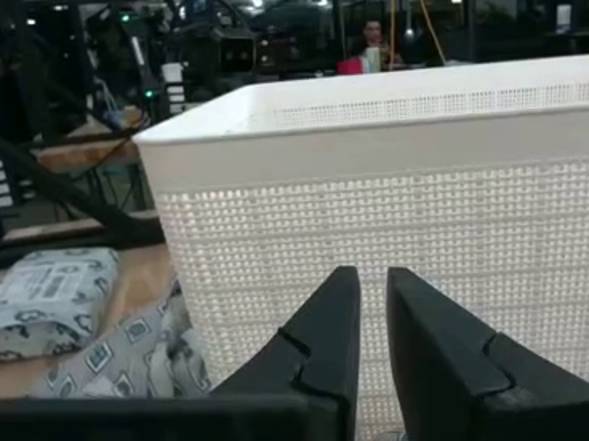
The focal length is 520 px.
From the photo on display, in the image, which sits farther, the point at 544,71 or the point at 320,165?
the point at 544,71

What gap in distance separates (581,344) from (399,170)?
13.5 cm

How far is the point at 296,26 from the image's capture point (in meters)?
4.17

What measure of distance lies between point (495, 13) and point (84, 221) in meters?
4.27

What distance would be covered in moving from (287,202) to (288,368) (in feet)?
0.56

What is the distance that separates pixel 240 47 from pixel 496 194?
0.44 meters

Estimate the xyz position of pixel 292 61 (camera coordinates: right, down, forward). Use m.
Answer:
(-0.012, -1.297, 4.221)

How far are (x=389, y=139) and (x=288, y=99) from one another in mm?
295

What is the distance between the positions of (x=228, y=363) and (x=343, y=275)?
0.19 m

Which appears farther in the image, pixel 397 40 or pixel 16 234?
pixel 397 40

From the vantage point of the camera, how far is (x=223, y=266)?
0.25m

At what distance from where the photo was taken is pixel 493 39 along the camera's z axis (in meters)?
4.21

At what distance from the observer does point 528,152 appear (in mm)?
214

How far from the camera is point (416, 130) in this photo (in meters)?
0.21

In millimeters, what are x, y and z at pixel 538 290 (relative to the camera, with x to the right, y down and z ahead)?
(117, 33, 242)

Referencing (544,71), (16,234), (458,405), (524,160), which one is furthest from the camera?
(16,234)

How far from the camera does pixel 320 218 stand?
235 mm

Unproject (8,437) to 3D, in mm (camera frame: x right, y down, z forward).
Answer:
(-18, 14, 35)

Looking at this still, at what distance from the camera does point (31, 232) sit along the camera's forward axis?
0.81m

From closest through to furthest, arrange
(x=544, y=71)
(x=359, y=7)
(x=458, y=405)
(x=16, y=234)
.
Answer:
1. (x=458, y=405)
2. (x=544, y=71)
3. (x=16, y=234)
4. (x=359, y=7)

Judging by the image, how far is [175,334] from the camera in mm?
394

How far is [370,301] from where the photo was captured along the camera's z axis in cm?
25.2

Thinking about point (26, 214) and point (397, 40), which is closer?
point (26, 214)
